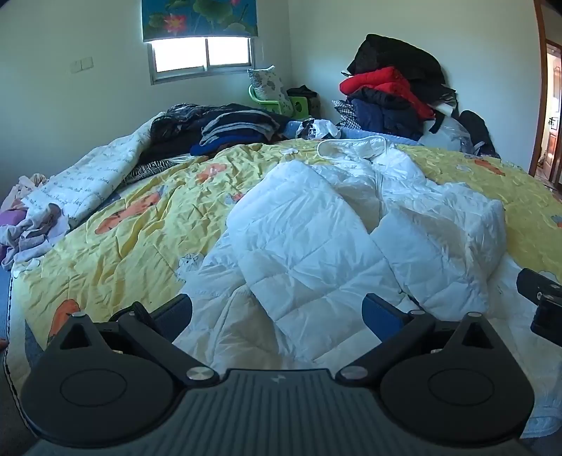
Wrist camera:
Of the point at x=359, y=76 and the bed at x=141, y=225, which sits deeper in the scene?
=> the point at x=359, y=76
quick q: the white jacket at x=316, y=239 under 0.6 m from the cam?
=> yep
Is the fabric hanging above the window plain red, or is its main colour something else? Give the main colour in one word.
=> Green
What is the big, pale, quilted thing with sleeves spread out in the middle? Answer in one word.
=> Jacket
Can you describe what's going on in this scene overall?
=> A pale, quilted jacket is spread out on a bed covered with a yellow patterned sheet, with black gripper parts in the foreground. More clothes and bedding are piled around the edges of the bed, including dark and red items at the back. Behind it are light-coloured walls, a window with a floral covering above it, and a doorway on the right.
